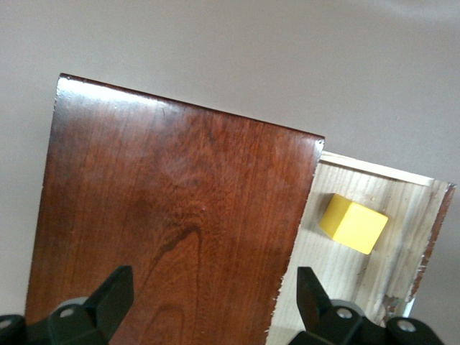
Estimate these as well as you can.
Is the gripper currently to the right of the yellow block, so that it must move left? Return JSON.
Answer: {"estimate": false}
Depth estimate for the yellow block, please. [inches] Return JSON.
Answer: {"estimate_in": 12.3}
